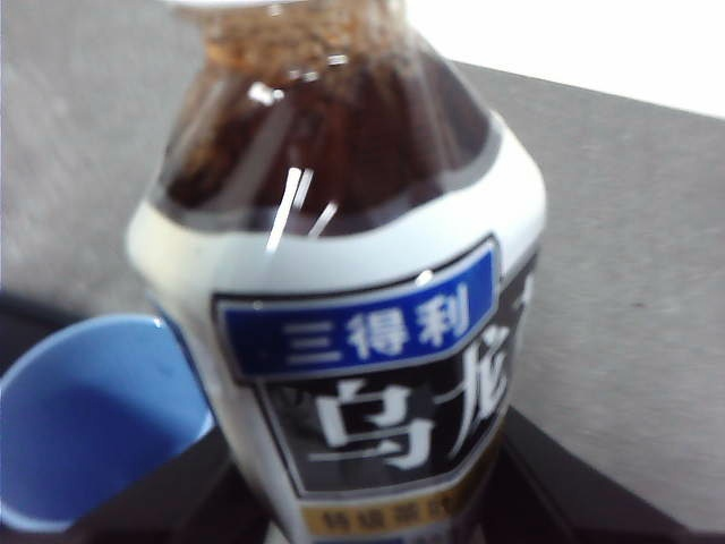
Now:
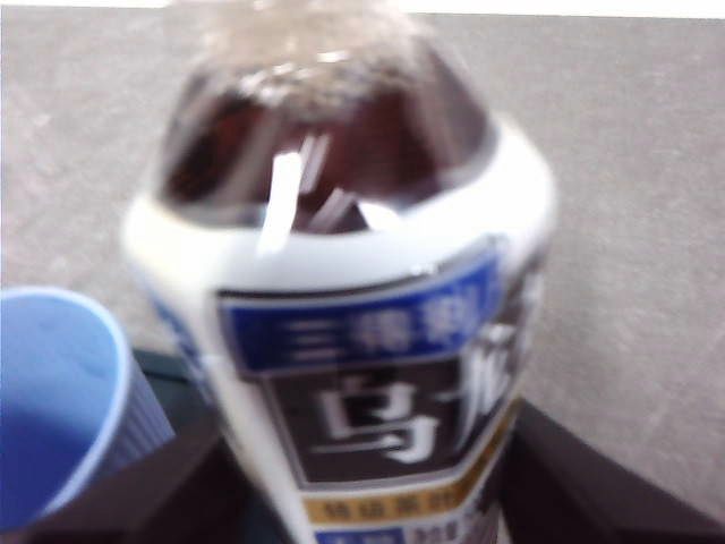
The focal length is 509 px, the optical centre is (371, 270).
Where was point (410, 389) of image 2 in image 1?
moved
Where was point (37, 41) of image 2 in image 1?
[48, 15]
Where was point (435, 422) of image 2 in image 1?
moved
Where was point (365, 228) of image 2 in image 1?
moved
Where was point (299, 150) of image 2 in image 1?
moved
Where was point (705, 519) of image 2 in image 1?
on the gripper
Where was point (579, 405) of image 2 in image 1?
hidden
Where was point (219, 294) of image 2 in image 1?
on the gripper
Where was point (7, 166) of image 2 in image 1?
[27, 149]
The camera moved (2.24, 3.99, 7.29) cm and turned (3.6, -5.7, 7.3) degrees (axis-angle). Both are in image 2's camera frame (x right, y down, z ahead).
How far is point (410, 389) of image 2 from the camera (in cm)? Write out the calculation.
In image 1: it moved, so can't triangulate
Depth ≈ 5.8 cm
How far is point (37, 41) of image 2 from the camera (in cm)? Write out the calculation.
In image 1: (48, 15)
Lens distortion: small
Corrected for the turn = (48, 15) rotated by (-3.6, 5.7, -7.3) degrees = (97, 103)
Shift in y = 103 - 41 = 62 px
Pixels from centre = 103 - 270 = -167 px
Depth = (focal length * move down - pixels from centre * move ahead) / shift = (509 * 3.99 - (-167) * 7.29) / 62 = (2030.91 - (-1217.43)) / 62 = 3248.34 / 62 = 52.4 cm
